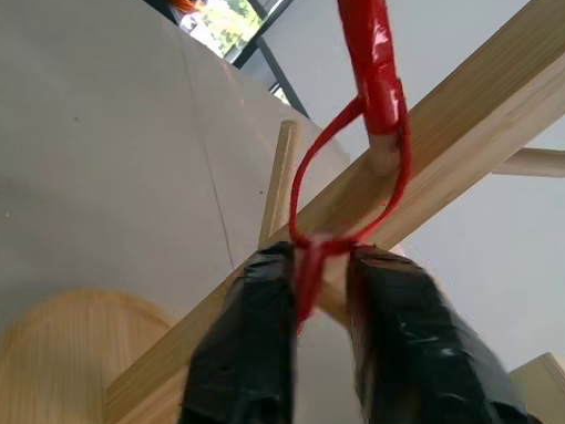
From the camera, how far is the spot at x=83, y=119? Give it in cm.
30.9
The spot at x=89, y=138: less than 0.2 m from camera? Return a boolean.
False
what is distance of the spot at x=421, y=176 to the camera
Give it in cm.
10.8
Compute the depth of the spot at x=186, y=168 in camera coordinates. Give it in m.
0.373
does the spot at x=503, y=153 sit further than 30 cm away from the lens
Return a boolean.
False
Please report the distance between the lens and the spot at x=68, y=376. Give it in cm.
18.1
